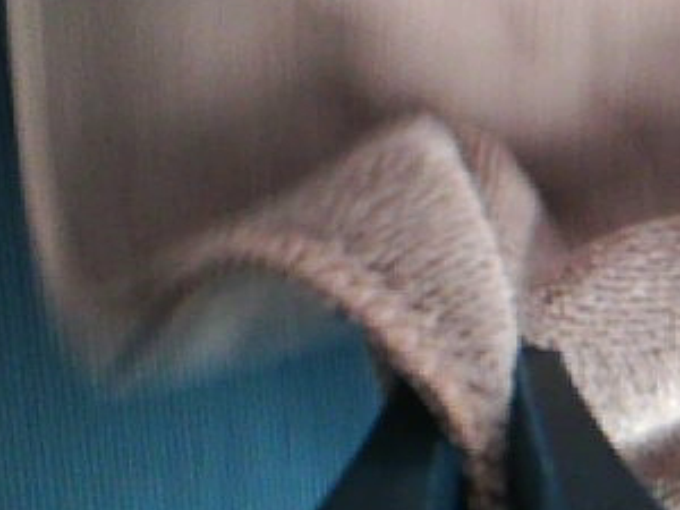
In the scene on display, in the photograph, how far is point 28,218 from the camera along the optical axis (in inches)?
6.70

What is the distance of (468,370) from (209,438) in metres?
0.09

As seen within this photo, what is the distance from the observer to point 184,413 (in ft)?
0.60

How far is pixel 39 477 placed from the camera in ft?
0.58

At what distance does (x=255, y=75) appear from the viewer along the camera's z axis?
0.580 feet

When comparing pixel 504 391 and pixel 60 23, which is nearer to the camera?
pixel 504 391

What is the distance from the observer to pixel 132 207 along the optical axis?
0.571ft

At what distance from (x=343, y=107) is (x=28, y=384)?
6.2 cm

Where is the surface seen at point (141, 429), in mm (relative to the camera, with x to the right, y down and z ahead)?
(-30, 26, 181)

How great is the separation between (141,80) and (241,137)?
0.056 feet

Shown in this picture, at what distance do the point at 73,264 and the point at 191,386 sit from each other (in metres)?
0.03

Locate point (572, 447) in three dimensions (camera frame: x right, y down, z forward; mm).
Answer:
(20, 16, 95)

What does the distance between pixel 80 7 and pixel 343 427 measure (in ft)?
0.26

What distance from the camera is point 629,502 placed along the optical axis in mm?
87

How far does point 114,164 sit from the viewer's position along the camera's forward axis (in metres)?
0.17

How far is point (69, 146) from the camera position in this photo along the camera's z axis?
0.559 ft

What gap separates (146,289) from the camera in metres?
0.18

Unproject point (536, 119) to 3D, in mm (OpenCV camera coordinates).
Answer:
(34, -24, 193)

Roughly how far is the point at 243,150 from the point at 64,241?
2.9cm
